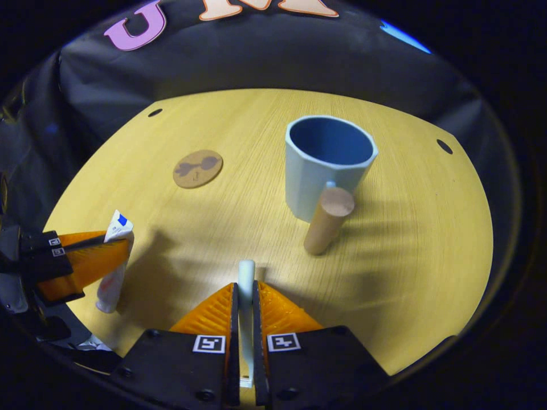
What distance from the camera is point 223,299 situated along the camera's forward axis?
101mm

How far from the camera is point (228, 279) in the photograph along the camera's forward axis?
0.171m

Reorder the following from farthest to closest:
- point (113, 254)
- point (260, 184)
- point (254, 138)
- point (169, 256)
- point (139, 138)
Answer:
1. point (139, 138)
2. point (254, 138)
3. point (260, 184)
4. point (169, 256)
5. point (113, 254)

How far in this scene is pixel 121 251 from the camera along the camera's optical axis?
0.129 meters

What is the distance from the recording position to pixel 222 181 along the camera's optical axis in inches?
9.59

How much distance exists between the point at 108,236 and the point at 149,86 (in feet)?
2.038

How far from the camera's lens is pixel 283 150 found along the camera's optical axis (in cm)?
27.5

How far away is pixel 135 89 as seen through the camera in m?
0.366

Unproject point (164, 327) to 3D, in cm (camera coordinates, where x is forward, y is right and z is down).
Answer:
(13.3, -11.6, 15.9)

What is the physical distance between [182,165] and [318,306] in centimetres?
29.1

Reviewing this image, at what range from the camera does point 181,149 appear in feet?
0.965

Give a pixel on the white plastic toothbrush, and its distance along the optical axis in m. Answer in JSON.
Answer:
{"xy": [247, 273], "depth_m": 0.130}

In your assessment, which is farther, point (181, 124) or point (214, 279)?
point (181, 124)

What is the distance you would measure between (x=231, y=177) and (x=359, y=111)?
1.220ft

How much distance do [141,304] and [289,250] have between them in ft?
0.648

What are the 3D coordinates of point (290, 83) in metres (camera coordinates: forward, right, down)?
(0.432, 0.070, -0.411)

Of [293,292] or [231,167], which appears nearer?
[293,292]

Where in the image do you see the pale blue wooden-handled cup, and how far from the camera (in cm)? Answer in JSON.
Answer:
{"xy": [327, 165], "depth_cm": 12.1}

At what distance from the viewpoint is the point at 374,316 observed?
139 mm
